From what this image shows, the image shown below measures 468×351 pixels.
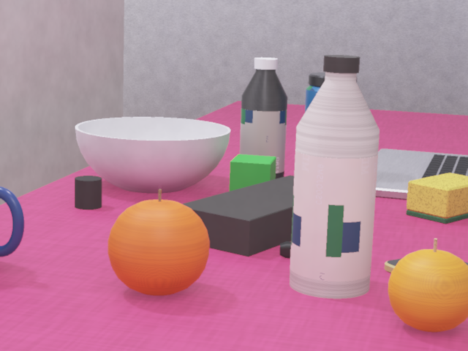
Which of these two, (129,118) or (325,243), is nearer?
(325,243)

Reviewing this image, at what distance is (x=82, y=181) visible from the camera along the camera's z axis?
3.554ft

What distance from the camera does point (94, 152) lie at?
3.771 ft

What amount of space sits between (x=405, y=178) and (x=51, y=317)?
2.131 ft

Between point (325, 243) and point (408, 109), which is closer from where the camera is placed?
point (325, 243)

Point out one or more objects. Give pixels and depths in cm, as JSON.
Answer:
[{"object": "cylinder", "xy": [88, 192], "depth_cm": 108.5}]

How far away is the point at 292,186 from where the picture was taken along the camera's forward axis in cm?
107.8

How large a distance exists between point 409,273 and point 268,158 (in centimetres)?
47.3

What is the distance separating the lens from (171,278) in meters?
0.770

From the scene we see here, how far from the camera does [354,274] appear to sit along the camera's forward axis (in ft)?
2.656

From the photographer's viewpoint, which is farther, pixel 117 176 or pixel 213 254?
pixel 117 176

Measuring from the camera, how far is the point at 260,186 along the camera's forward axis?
107.2 centimetres

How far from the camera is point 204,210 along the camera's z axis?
947 millimetres

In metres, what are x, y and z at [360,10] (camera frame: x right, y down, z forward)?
(0.496, -0.649, 3.800)

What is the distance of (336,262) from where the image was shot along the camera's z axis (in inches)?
31.62

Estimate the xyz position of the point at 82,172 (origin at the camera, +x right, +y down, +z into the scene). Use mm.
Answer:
(-203, -4, 1300)

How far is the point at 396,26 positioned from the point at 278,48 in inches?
21.38

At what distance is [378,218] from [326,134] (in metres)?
0.335
